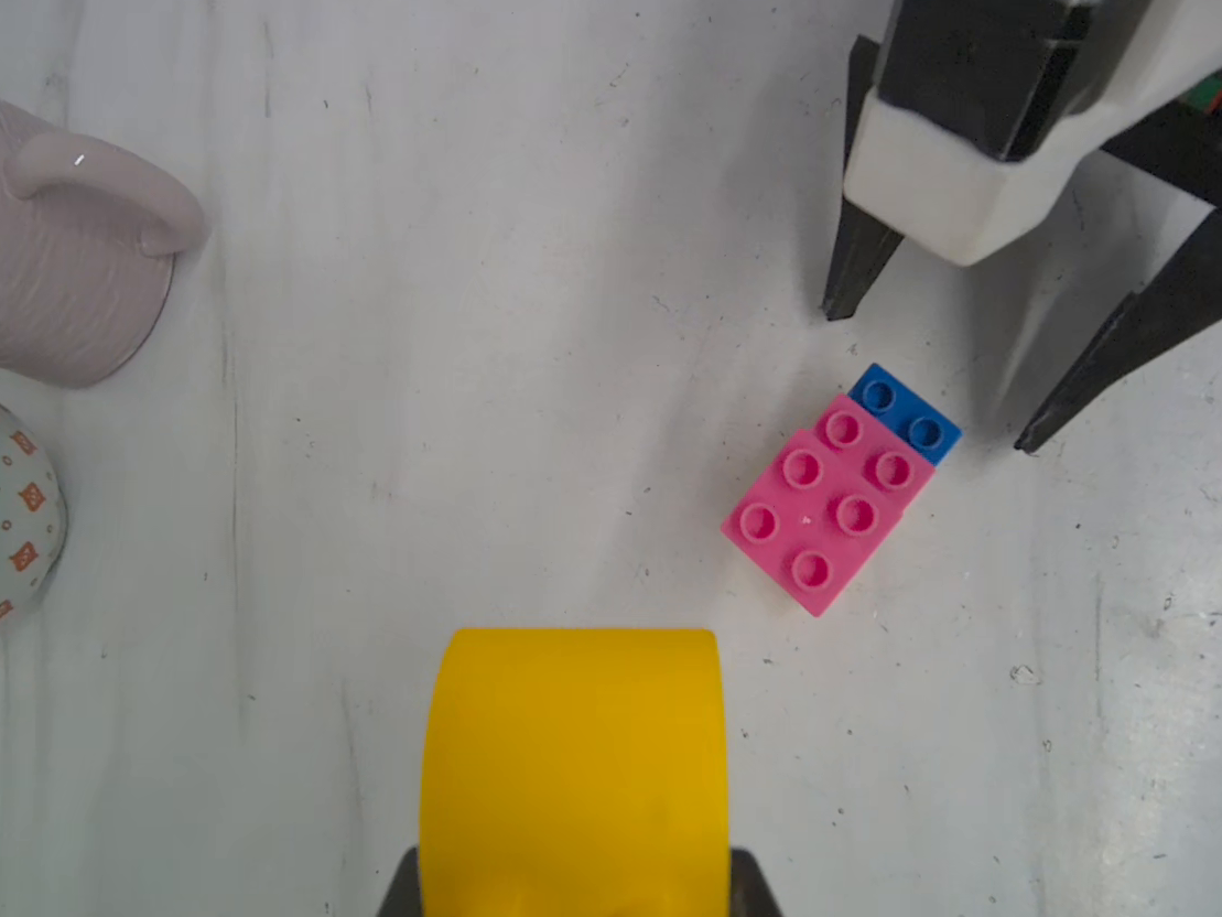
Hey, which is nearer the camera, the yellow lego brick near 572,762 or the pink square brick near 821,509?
the yellow lego brick
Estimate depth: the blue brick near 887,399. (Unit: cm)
around 21.5 cm
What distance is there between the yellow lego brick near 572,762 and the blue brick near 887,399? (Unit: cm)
around 17.1 cm
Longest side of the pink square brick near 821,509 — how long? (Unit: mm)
around 48 mm
